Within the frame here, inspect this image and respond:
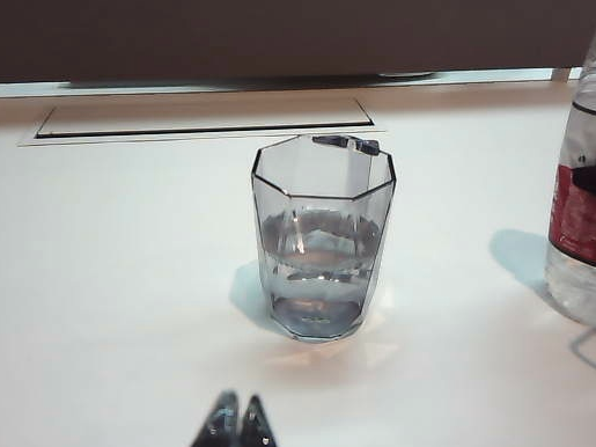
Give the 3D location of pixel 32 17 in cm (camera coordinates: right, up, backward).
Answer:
(-30.5, 23.6, -59.7)

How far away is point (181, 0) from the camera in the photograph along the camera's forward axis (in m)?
0.61

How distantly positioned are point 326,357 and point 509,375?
0.10 metres

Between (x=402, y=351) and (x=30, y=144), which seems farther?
(x=30, y=144)

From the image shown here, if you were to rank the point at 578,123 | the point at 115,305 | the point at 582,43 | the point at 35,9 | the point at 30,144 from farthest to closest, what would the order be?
the point at 582,43, the point at 35,9, the point at 30,144, the point at 115,305, the point at 578,123

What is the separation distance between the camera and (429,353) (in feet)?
1.03

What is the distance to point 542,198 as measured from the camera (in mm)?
470

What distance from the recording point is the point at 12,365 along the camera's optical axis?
302 mm

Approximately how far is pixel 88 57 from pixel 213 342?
0.46 metres

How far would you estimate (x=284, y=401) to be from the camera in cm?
28.4

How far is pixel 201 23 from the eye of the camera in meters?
0.63

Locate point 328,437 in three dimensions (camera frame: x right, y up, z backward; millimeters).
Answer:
(15, -106, -267)

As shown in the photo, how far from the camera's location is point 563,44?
708 millimetres

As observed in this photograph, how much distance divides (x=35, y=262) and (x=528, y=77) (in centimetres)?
69.5

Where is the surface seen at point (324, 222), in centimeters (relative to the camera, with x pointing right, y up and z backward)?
(1.4, 0.0, -27.2)

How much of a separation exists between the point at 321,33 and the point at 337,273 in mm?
447

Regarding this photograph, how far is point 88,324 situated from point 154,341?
0.151 ft

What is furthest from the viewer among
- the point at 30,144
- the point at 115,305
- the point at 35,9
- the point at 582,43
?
the point at 582,43

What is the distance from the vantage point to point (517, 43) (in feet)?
2.29

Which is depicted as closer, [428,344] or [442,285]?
[428,344]

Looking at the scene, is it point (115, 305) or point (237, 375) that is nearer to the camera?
point (237, 375)

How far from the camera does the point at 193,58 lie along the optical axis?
2.129 ft

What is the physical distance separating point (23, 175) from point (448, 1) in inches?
20.77
